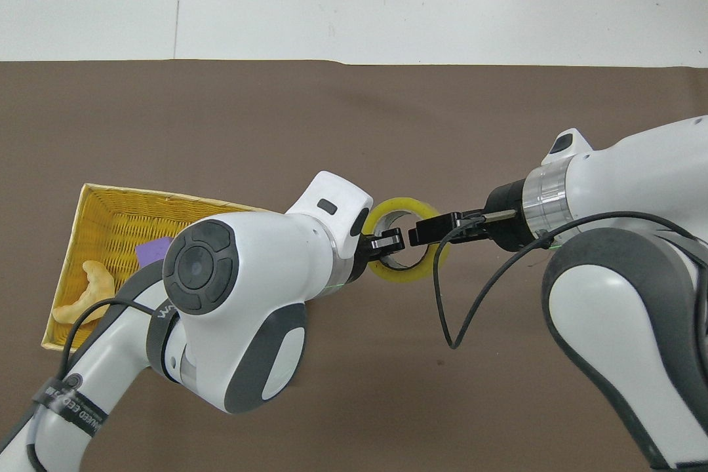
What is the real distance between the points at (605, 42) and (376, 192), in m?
0.581
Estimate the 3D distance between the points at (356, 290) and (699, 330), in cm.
62.8
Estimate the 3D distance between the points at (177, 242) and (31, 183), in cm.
75.7
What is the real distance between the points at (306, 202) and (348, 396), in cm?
50.6
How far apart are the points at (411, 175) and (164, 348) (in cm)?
61.5
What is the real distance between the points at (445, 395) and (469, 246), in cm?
28.7
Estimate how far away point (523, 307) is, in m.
0.865
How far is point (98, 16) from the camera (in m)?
0.943
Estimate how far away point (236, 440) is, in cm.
82.4
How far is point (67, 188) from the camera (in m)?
0.884
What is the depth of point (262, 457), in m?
0.820
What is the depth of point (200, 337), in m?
0.351
